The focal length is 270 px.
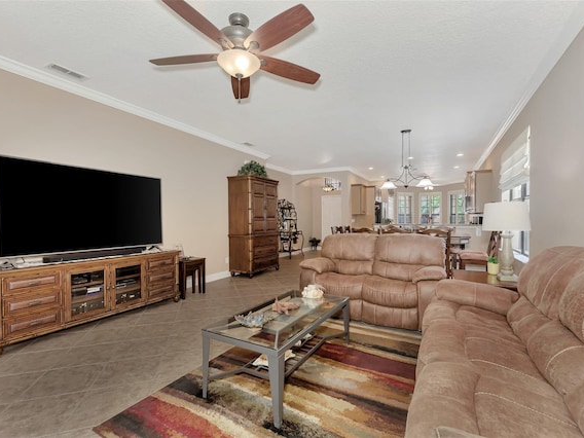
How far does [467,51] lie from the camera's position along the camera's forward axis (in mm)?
2469

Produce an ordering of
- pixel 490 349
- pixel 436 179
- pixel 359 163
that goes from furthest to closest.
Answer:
pixel 436 179 → pixel 359 163 → pixel 490 349

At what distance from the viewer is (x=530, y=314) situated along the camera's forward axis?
1.56m

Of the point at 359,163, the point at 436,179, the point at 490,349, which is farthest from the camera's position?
the point at 436,179

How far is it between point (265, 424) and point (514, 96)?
14.3 feet

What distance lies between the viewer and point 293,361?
2.17 meters

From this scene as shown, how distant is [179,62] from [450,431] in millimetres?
2687

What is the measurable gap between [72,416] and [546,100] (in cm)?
470

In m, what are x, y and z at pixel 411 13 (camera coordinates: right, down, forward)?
(0.91, -1.55, 2.02)

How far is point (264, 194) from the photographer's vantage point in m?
5.81

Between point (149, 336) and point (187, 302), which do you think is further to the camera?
point (187, 302)

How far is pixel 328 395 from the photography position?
1799 millimetres

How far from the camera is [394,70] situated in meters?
2.80

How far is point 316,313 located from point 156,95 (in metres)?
3.29

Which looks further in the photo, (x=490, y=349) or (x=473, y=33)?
(x=473, y=33)

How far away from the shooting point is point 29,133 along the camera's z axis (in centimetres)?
298

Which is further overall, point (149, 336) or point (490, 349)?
point (149, 336)

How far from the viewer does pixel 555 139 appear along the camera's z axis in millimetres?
2429

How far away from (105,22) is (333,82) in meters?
2.16

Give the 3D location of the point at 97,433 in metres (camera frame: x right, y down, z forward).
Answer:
(-1.09, 1.20, 1.55)

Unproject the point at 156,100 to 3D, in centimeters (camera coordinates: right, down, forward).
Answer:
(-179, -158, 365)

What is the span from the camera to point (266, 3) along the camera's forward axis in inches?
78.3

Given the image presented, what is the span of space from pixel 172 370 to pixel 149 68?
9.61 feet
